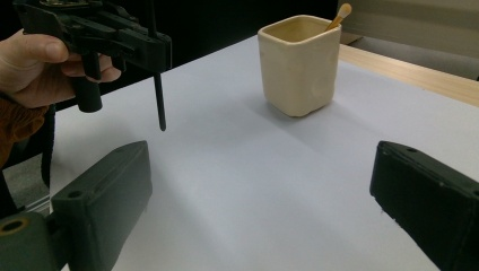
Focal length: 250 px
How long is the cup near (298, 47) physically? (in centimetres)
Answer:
13.7 centimetres
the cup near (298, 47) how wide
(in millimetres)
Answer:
97 millimetres
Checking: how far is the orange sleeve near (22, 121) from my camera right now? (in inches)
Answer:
11.1 inches
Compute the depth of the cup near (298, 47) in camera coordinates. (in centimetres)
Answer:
27.1 centimetres
